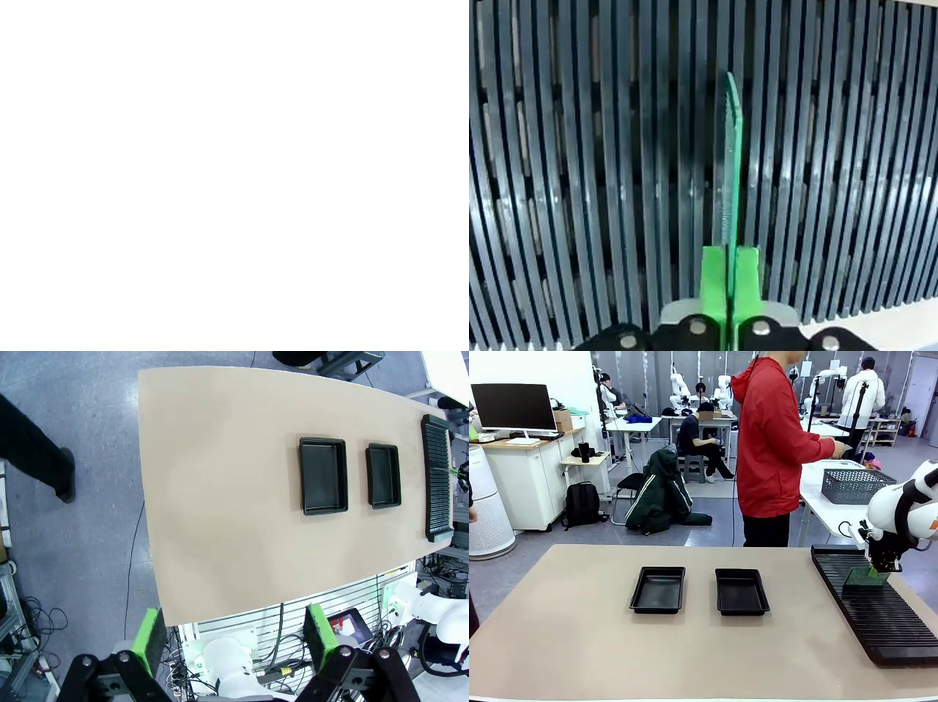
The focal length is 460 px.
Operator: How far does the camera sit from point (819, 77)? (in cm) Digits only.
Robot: 19.5
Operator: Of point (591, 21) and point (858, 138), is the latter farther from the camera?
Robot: Yep.
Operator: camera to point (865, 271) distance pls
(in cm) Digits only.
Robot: 24.1
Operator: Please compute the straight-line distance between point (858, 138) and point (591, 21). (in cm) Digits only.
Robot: 13.4
